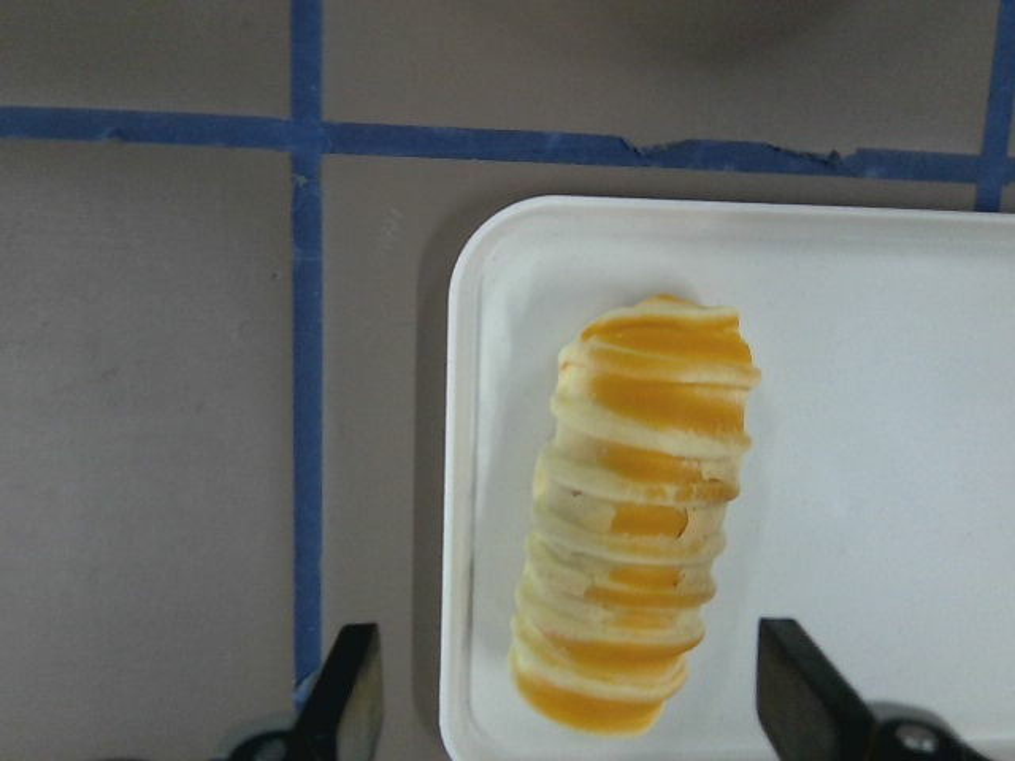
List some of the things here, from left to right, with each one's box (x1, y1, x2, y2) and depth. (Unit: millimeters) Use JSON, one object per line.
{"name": "white plastic tray", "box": [441, 197, 1015, 761], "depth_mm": 279}
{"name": "yellow bread roll", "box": [509, 295, 760, 736], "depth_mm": 225}

